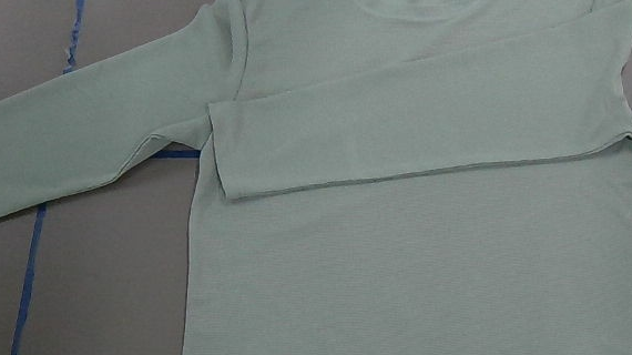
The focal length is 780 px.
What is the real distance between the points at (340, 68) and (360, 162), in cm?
13.0
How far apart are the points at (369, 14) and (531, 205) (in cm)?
31.8
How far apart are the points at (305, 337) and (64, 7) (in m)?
0.532
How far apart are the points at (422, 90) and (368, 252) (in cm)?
21.5
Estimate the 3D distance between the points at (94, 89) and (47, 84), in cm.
5.6
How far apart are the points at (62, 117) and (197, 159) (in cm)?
17.1
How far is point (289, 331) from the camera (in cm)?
82.2
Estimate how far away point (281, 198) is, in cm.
87.5
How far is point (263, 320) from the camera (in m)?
0.826
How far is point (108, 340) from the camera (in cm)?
82.0
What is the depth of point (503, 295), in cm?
83.9
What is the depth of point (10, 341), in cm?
81.9
